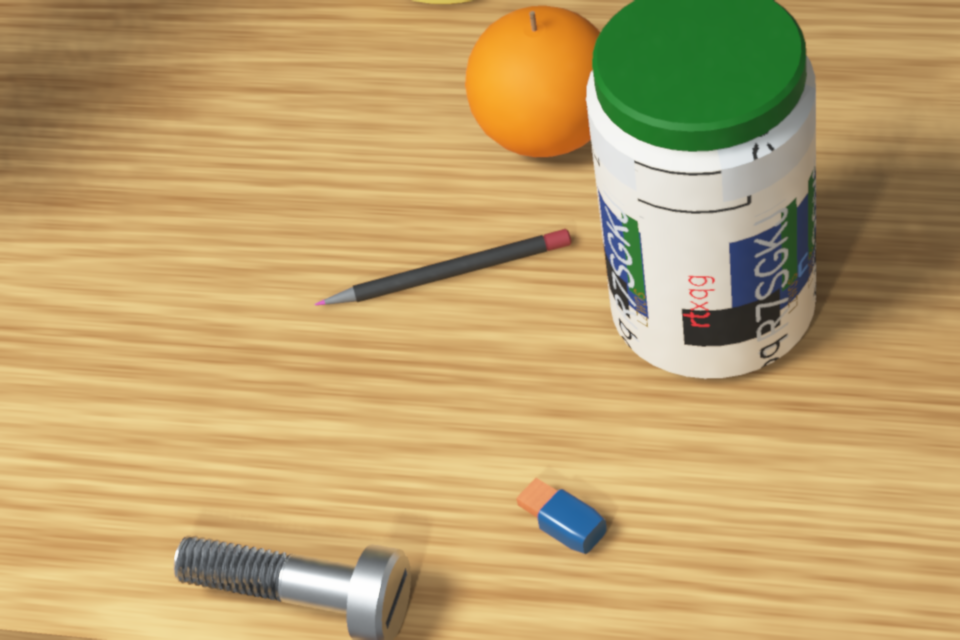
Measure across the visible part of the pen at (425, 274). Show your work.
Physical size: about 11.8 cm
Edges: (315, 304), (570, 236)
Size in the image = sqrt((570 - 315)^2 + (304 - 236)^2) = 264 px
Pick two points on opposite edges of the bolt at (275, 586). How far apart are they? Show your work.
Physical size: about 9.2 cm
Edges: (181, 582), (408, 594)
Size in the image = sqrt((408 - 181)^2 + (594 - 582)^2) = 227 px
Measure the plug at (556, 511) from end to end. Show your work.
Physical size: about 3.7 cm
Edges: (523, 491), (599, 539)
Size in the image = sqrt((599 - 523)^2 + (539 - 491)^2) = 90 px
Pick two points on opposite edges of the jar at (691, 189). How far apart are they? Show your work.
Physical size: about 8.6 cm
Edges: (597, 189), (815, 189)
Size in the image = 815 - 597 = 218 px
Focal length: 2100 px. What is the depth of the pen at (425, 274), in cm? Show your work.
Distance = focal length * physical size / size in the image = 2100 * 11.8 / 264 = 93.9 cm
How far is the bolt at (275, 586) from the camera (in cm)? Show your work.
Distance = focal length * physical size / size in the image = 2100 * 9.2 / 227 = 85.1 cm
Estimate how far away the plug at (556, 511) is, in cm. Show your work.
Distance = focal length * physical size / size in the image = 2100 * 3.7 / 90 = 86.3 cm
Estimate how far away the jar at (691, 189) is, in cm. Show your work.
Distance = focal length * physical size / size in the image = 2100 * 8.6 / 218 = 82.8 cm
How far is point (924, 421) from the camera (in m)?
0.86
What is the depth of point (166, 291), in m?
0.96
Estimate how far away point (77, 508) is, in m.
0.89
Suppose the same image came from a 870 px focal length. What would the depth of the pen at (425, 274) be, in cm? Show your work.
Distance = focal length * physical size / size in the image = 870 * 11.8 / 264 = 38.9 cm
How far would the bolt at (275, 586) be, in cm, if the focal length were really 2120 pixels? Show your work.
Distance = focal length * physical size / size in the image = 2120 * 9.2 / 227 = 85.9 cm
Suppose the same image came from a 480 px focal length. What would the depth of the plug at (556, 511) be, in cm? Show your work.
Distance = focal length * physical size / size in the image = 480 * 3.7 / 90 = 19.7 cm
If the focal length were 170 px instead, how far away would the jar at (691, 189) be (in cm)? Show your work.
Distance = focal length * physical size / size in the image = 170 * 8.6 / 218 = 6.7 cm
